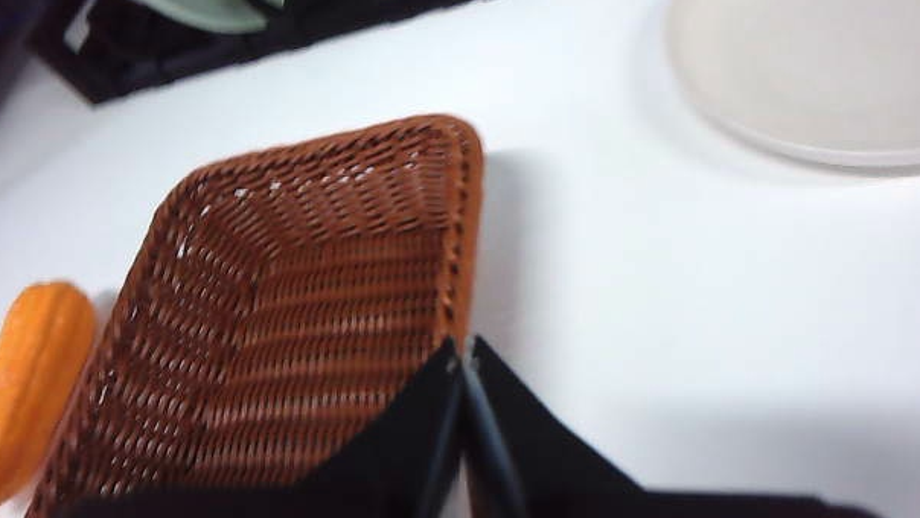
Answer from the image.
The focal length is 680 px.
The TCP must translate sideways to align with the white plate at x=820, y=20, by 18.8 centimeters to the right.
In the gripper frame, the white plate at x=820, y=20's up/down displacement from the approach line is 4.0 centimeters up.
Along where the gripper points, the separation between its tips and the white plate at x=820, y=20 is 27.5 centimeters.
